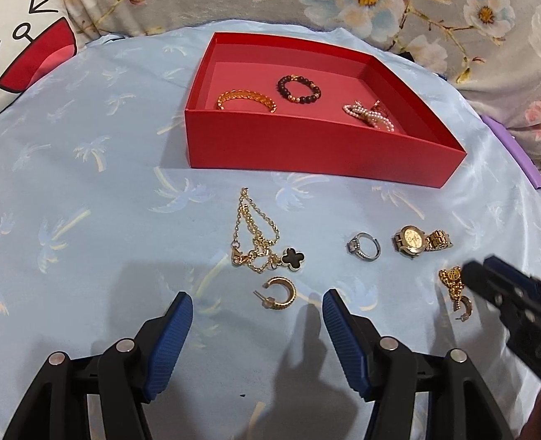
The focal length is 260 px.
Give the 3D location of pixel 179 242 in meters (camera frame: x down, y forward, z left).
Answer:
(0.013, 0.140, 0.053)

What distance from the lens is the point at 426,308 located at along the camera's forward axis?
13.8cm

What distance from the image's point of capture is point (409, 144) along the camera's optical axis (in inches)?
6.72

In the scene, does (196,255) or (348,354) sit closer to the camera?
(348,354)

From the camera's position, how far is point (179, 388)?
0.09 m

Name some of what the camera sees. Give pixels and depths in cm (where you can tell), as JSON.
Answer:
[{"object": "gold chain bracelet", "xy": [246, 99]}, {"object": "red shallow cardboard tray", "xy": [322, 157], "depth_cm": 18.0}, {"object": "black clover charm", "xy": [293, 258], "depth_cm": 14.4}, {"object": "dark beaded bracelet", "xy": [298, 89]}, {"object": "gold wristwatch", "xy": [419, 241], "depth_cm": 16.2}, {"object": "silver stone-set ring", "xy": [364, 245]}]

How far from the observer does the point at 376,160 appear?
0.18 metres

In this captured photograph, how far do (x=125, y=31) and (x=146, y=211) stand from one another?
0.52 meters

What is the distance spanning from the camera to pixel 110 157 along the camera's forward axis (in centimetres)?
17.5

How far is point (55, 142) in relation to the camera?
0.18 metres

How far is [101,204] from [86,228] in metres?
0.02

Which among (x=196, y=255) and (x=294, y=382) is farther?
(x=196, y=255)

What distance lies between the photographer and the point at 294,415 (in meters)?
0.09

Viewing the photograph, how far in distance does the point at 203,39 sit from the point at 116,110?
0.23m

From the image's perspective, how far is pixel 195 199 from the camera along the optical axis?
0.16 meters

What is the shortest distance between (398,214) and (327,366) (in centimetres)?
13.0

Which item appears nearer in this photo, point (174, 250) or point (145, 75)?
point (174, 250)

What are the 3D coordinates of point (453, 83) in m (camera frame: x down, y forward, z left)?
(-0.350, 0.458, -0.475)
